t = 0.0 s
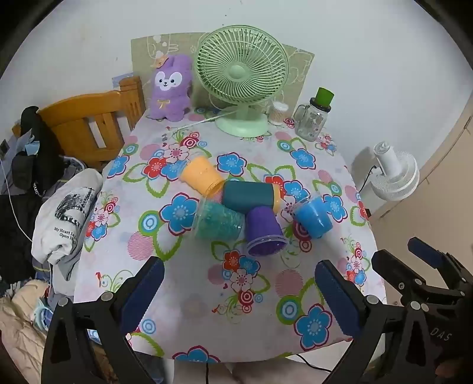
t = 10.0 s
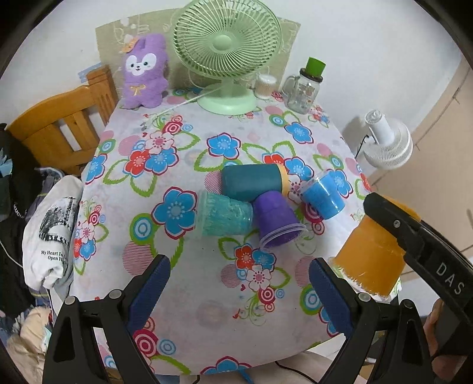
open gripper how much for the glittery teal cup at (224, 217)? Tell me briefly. It measures about 80 mm.
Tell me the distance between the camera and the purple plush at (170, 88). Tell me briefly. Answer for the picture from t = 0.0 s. Somewhere near 430 mm.
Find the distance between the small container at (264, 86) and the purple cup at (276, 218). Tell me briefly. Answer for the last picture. The distance is about 435 mm.
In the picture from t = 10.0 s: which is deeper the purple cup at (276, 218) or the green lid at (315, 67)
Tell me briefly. Probably the green lid.
